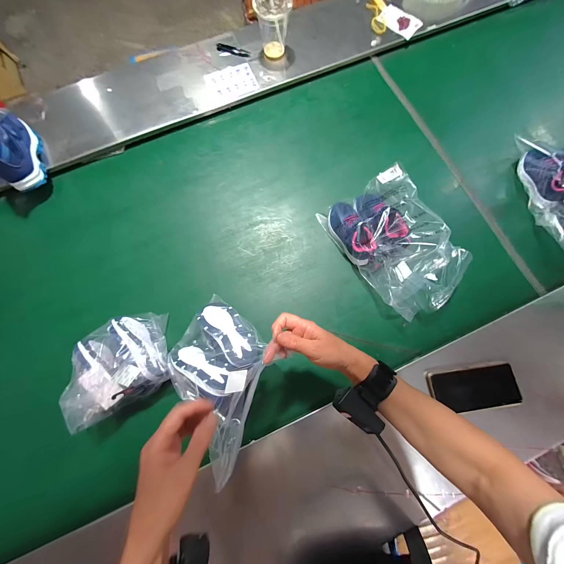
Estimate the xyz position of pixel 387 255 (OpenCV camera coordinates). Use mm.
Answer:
(218, -55, 491)

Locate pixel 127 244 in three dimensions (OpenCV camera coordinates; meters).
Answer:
(-0.370, -0.089, 0.565)

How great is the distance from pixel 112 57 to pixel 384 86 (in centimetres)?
206.3

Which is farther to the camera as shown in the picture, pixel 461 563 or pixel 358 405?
pixel 461 563

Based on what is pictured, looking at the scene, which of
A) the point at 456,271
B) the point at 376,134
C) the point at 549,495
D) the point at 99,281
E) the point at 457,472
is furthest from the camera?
the point at 376,134

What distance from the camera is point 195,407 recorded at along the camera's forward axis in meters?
0.273

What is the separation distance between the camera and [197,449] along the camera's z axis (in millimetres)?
248

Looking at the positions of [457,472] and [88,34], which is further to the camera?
[88,34]

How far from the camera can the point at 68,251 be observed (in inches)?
21.05

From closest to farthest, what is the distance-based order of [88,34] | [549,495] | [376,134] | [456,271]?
[549,495] < [456,271] < [376,134] < [88,34]

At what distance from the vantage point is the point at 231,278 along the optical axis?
21.67 inches

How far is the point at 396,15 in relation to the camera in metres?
0.696

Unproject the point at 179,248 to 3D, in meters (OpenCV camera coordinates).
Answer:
(-0.247, -0.080, 0.568)

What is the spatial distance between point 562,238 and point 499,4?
0.784 metres

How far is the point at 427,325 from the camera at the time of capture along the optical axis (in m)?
0.532

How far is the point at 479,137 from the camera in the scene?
655mm

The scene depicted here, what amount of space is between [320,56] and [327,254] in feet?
1.944

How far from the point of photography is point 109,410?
0.451 m

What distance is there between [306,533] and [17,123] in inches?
44.46

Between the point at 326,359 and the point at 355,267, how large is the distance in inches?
11.24

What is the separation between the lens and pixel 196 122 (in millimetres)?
652

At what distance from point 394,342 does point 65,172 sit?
2.976 ft

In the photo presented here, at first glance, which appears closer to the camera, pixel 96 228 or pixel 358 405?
pixel 358 405
